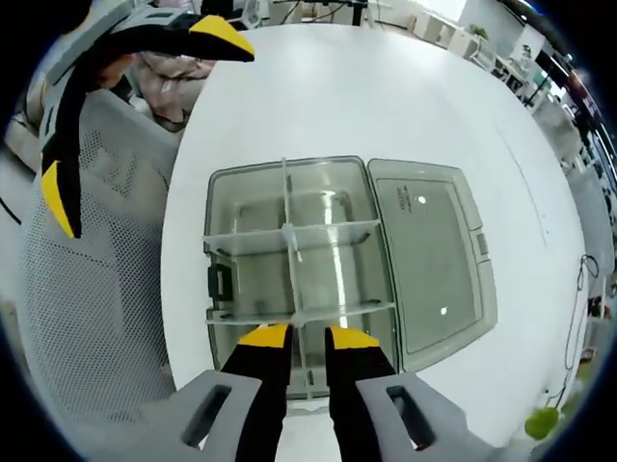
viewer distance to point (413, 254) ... 14 cm
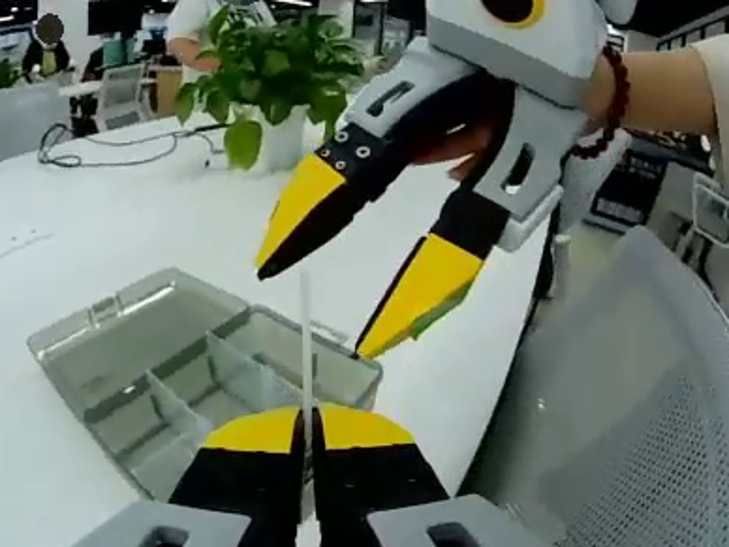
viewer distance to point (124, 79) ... 228 cm
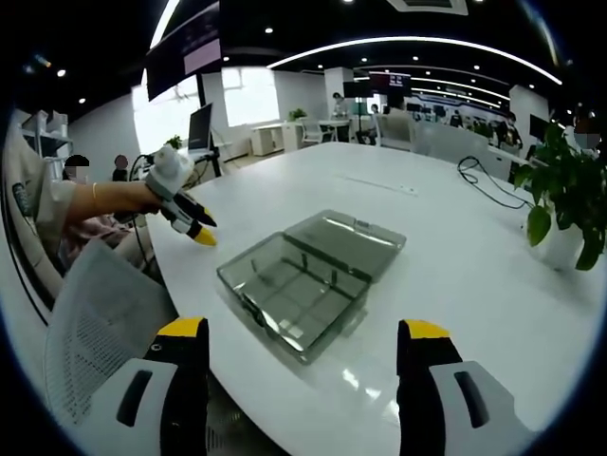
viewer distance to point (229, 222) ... 44 cm
